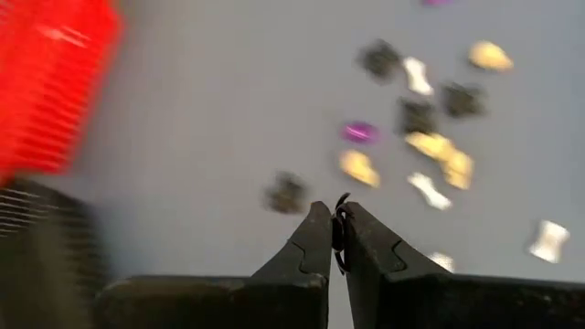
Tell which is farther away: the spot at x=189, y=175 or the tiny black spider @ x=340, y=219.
The spot at x=189, y=175
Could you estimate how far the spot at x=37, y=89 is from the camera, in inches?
6.6 in
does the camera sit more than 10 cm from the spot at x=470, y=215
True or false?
True
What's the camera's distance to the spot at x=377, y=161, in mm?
208 mm
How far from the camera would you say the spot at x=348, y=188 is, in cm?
20.5 cm
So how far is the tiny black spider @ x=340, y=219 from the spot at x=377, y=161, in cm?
12.8 cm
